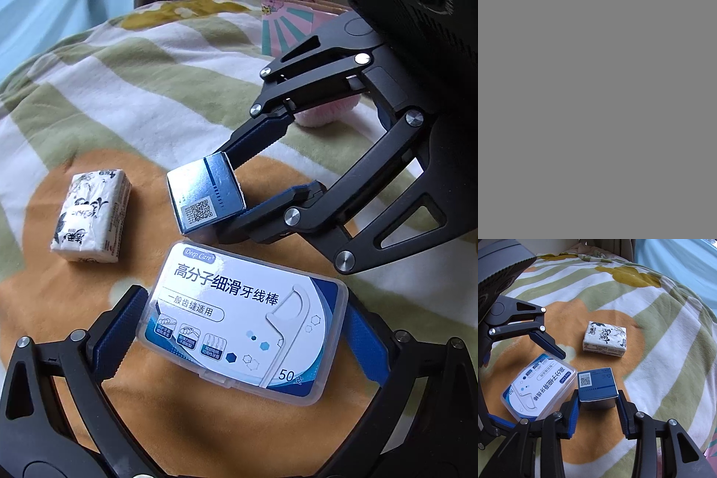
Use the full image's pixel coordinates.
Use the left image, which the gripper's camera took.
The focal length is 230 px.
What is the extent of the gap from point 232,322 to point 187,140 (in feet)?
0.497

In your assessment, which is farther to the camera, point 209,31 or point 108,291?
point 209,31

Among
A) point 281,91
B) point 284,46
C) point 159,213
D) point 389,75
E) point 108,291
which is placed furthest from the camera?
point 284,46

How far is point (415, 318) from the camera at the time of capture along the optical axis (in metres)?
0.105

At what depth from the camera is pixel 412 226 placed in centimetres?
14.3

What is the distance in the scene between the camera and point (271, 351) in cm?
8.0

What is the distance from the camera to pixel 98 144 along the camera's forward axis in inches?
6.45

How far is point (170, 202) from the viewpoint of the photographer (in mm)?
150

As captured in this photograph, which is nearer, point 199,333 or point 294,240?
point 199,333

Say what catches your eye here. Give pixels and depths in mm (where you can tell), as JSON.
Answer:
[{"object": "carton", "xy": [205, 193], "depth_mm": 112}, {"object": "white tissue pack", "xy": [93, 217], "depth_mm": 119}, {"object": "clear floss-pick box", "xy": [245, 323]}]

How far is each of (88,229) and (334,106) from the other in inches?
8.40

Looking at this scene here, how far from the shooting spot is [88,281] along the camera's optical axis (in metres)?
0.122

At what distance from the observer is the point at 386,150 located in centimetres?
6.3

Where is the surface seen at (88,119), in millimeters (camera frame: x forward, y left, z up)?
(175, 159, 123)

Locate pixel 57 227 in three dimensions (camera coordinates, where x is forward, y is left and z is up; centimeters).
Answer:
(11.5, 12.1, 0.5)

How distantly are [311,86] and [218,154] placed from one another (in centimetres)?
6.1

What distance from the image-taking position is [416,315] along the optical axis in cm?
10.6

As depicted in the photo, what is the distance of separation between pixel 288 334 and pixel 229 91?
22.7cm
